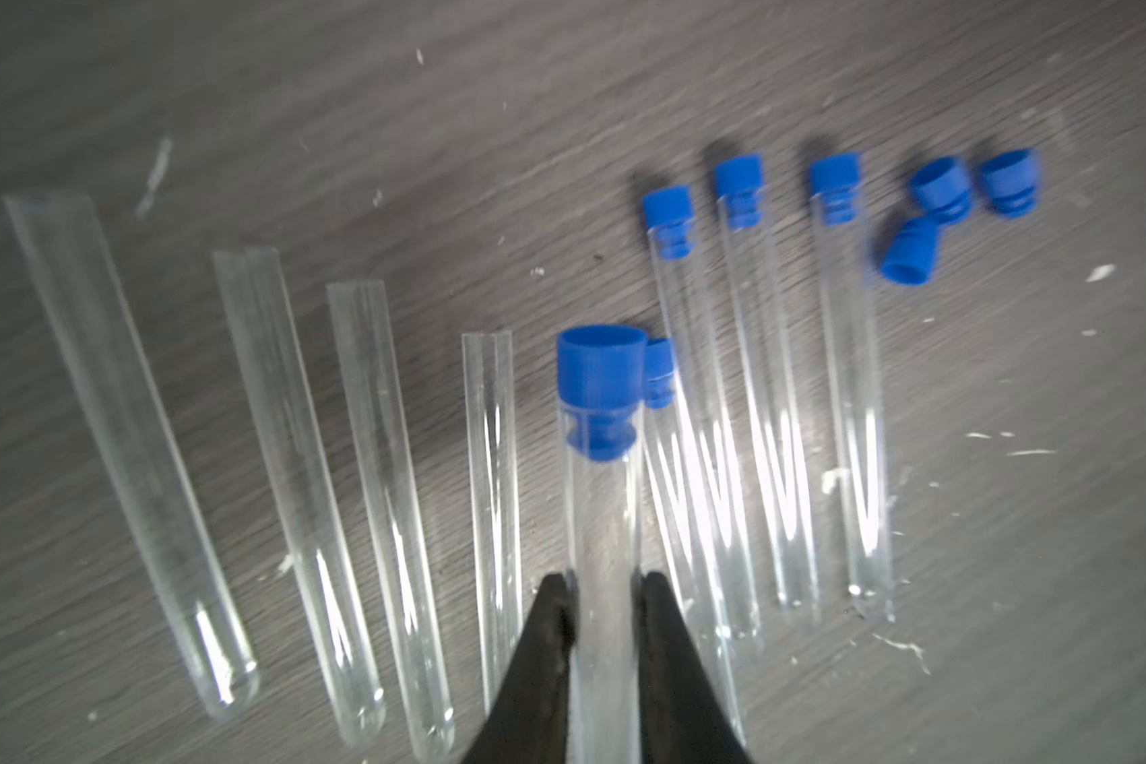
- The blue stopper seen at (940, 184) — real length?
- around 22 mm
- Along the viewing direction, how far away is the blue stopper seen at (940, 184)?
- around 153 mm
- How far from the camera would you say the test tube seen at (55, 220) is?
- around 126 mm
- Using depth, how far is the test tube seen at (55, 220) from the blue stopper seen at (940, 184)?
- around 271 mm
